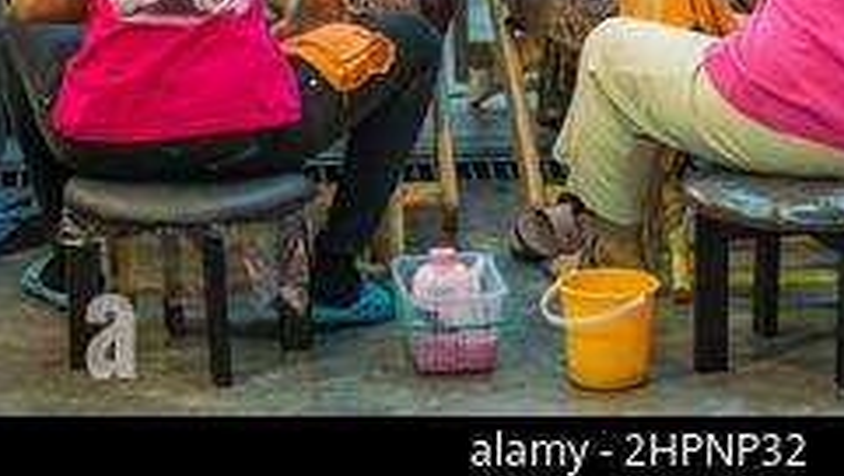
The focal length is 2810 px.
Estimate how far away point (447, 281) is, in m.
4.957
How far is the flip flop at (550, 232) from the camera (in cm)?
571.9
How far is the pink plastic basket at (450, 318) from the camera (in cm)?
495.3
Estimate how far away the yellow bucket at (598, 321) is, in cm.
487.9
